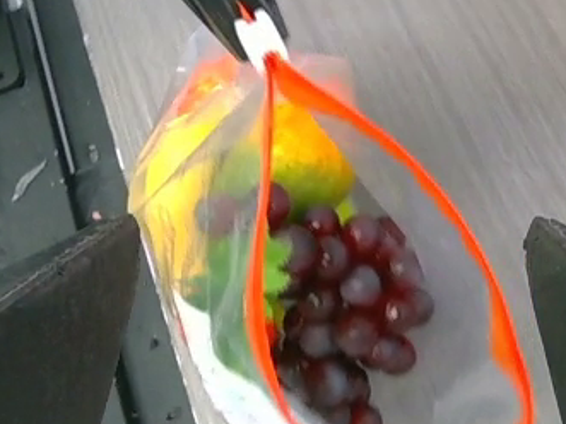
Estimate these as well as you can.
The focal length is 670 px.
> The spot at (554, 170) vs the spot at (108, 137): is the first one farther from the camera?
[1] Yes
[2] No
2
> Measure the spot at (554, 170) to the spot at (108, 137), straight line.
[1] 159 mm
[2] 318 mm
2
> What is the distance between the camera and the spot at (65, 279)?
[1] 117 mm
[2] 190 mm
1
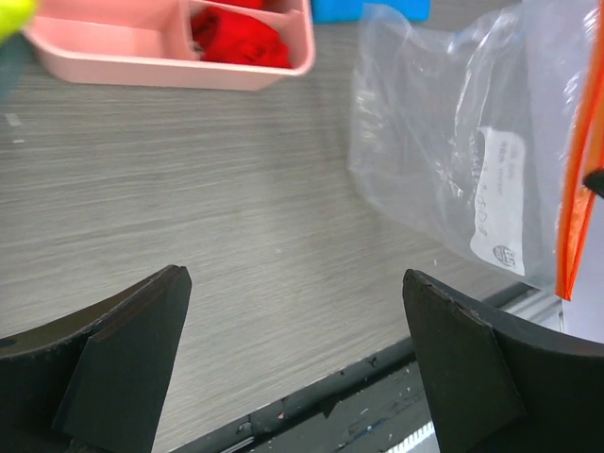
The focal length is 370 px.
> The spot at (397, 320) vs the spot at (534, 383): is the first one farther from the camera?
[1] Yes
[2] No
1
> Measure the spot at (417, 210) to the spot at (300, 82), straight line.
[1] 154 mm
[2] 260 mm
2
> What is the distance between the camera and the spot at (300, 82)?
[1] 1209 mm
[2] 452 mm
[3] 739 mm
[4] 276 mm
2
